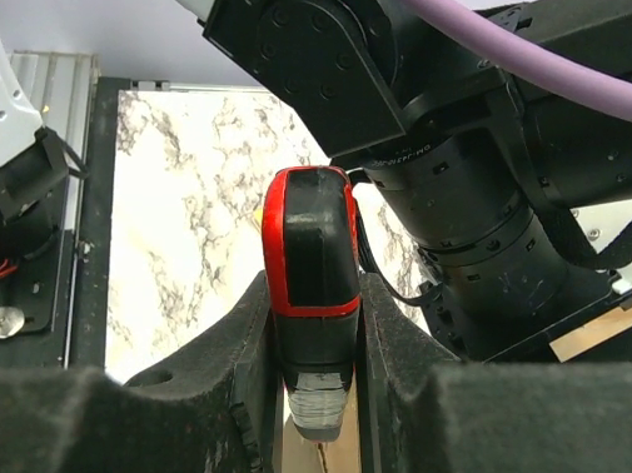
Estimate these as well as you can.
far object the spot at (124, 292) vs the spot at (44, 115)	The spot at (44, 115).
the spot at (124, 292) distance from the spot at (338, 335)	17 inches.
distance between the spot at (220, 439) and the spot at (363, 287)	3 inches.
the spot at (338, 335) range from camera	4 inches.
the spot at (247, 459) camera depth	3 inches.
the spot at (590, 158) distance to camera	6 inches.
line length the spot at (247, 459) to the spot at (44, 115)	24 inches.
